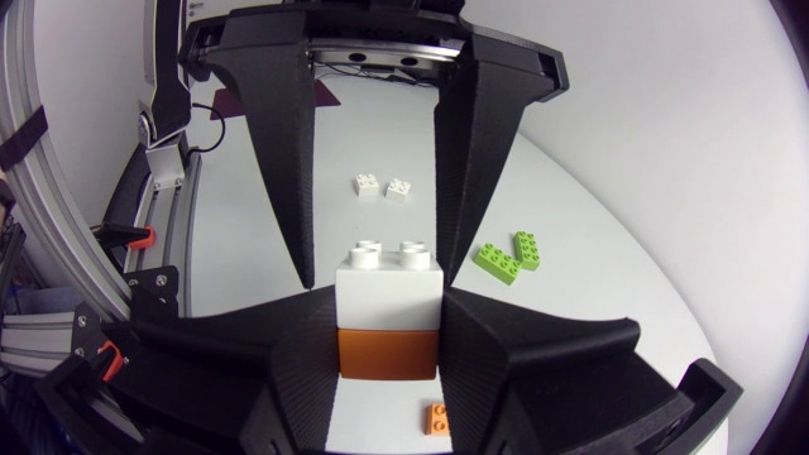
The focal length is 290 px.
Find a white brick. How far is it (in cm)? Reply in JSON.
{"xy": [388, 295], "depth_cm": 8.0}
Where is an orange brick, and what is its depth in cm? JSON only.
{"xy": [383, 355], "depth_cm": 8.1}
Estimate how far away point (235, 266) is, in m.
0.311
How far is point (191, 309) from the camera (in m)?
0.252
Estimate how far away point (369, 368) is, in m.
0.081
